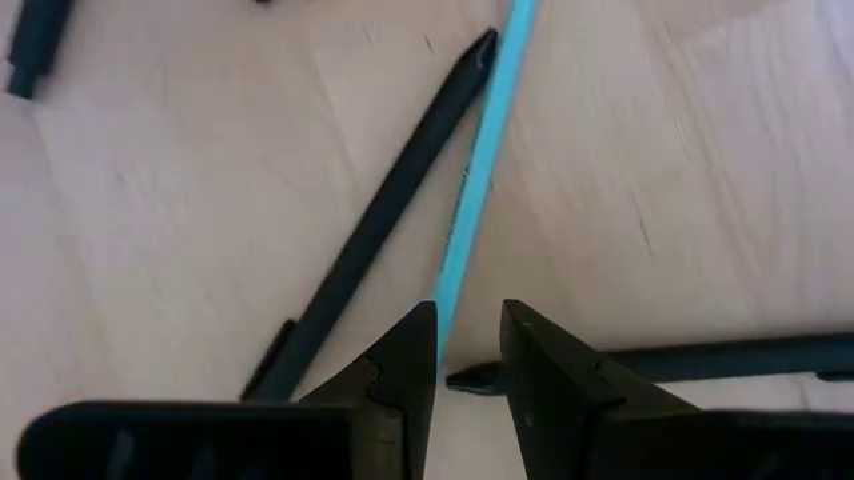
how far to strafe and how far to raise or lower to aim at the light blue pencil
=> 0.0 cm to the left, then 2.6 cm up
Compute the up-down displacement of the black pen located at (x=300, y=338) from the gripper's pointing axis in the gripper frame.
=> 1.2 cm down
Is the gripper currently to the right of the black pen located at (x=300, y=338), so that it must move left? Reply YES or NO.
=> YES
How much more must the gripper move forward for its fingers to be level with the black pen located at (x=300, y=338)?
=> approx. 1.0 cm
